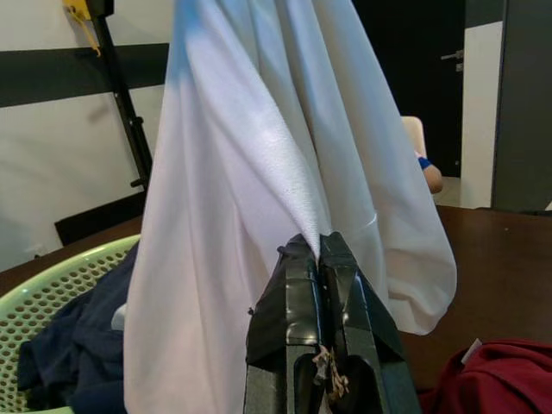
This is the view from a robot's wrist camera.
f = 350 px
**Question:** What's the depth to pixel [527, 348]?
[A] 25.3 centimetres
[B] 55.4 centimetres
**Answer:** A

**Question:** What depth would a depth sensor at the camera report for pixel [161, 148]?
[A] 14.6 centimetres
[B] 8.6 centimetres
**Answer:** A

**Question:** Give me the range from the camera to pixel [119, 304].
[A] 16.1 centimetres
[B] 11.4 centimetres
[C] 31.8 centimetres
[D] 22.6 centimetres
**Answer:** C

